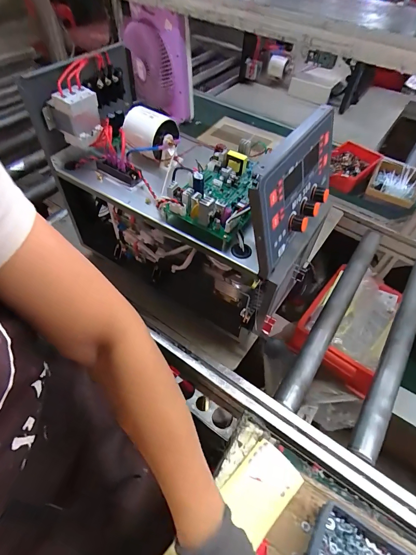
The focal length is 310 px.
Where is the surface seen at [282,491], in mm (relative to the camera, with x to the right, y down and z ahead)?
(112, 320, 460)

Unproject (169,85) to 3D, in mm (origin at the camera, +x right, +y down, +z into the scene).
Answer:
(-145, -720, 1154)

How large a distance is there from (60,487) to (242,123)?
1.26 meters

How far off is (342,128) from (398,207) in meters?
0.55

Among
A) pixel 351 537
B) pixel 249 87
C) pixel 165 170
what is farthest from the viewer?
pixel 249 87

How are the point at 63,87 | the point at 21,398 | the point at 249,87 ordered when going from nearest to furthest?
the point at 21,398
the point at 63,87
the point at 249,87

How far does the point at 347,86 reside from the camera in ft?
4.50

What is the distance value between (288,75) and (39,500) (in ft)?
5.64

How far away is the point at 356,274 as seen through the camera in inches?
31.03

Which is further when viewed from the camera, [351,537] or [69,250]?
[351,537]

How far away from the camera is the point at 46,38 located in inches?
48.48

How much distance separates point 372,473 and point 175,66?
1.27m

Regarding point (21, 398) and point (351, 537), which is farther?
point (351, 537)

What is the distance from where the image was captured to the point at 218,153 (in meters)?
0.54

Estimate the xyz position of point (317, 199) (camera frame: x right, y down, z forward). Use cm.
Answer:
(16.0, -11.4, 45.1)

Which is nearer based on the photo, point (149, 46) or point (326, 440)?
point (326, 440)

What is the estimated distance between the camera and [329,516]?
0.41 meters

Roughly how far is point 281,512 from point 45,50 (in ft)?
5.52

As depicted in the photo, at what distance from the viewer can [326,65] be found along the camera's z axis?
4.733 feet

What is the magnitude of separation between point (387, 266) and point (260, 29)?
73.4 centimetres

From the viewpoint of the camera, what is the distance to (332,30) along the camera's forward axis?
0.69 m

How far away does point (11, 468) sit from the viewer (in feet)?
0.77

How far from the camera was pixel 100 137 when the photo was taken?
1.809ft
